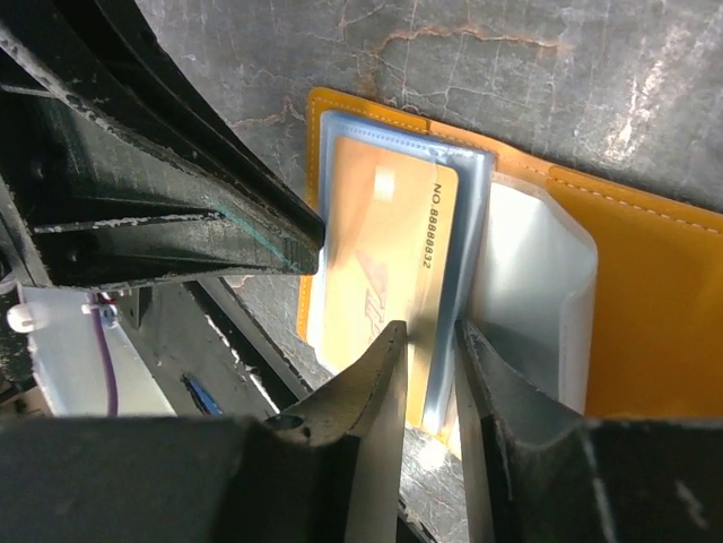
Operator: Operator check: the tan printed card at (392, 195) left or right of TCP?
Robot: Left, as far as I can tell.
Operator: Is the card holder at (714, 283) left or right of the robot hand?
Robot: Pretty sure it's right.
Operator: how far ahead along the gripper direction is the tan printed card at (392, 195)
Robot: Close to 31 mm.
